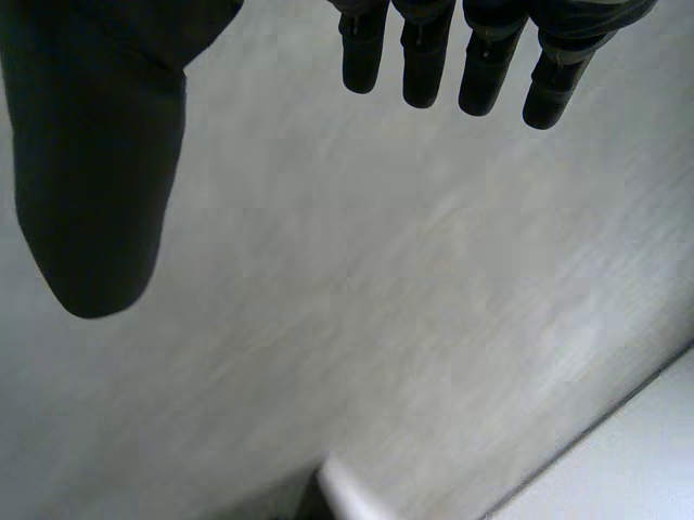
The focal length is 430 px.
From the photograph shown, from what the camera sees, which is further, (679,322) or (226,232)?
(679,322)

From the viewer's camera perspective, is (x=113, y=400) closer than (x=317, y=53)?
No

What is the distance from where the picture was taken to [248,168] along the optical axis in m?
0.664

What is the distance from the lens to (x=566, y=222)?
109.0 centimetres

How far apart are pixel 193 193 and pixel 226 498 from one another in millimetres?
769

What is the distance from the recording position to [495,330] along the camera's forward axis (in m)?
1.173

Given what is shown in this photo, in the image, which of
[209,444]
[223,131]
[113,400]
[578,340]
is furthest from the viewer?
[578,340]

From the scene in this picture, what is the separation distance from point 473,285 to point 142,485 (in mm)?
850

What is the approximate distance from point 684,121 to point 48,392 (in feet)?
5.148

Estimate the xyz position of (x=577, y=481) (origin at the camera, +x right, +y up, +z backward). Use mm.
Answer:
(917, -883, -1657)

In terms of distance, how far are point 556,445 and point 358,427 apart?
1.188m

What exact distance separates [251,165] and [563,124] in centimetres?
69.1

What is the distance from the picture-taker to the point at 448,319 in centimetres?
105.6

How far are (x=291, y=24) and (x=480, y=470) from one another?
5.256 ft

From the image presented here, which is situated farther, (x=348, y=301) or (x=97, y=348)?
(x=348, y=301)

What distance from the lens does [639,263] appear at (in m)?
1.372

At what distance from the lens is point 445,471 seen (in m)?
1.452

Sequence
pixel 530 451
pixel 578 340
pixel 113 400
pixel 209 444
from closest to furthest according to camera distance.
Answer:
1. pixel 113 400
2. pixel 209 444
3. pixel 578 340
4. pixel 530 451

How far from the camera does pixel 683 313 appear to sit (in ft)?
5.744

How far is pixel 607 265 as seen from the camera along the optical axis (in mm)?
1283

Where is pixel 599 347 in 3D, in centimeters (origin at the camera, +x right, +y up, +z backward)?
(92.3, -32.8, -152.9)

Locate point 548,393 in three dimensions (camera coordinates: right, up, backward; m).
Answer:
(0.735, -0.493, -1.522)

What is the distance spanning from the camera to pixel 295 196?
721 millimetres
